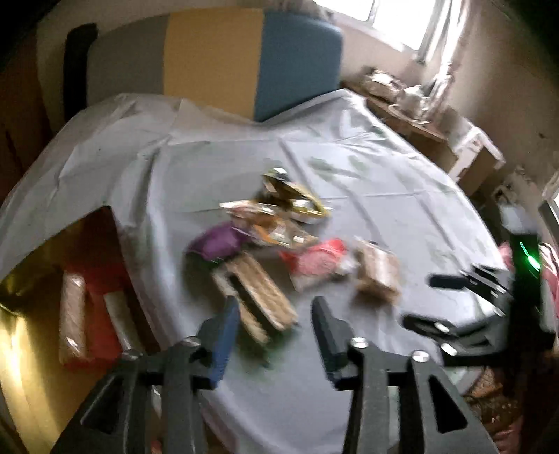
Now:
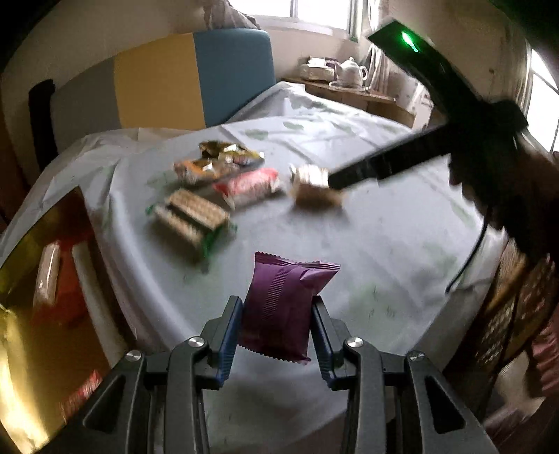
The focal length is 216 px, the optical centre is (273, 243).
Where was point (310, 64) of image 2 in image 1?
[375, 77]
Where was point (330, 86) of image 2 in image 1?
[390, 110]
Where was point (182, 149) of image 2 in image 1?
[236, 165]
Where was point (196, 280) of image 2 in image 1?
[257, 372]
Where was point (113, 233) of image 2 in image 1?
[157, 287]
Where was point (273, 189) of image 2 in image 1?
[338, 272]
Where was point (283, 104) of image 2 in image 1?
[341, 116]
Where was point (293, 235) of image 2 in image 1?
hidden
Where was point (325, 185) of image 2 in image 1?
[389, 284]
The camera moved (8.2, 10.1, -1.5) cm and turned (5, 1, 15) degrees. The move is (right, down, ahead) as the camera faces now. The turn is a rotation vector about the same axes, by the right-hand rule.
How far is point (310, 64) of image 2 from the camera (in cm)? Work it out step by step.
Same point in image 1: (375, 77)
Lens distortion: too large to triangulate
Depth ~ 89.8 cm
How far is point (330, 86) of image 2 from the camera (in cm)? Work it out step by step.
Same point in image 1: (390, 110)
Lens distortion: too large to triangulate
Depth ~ 83.3 cm
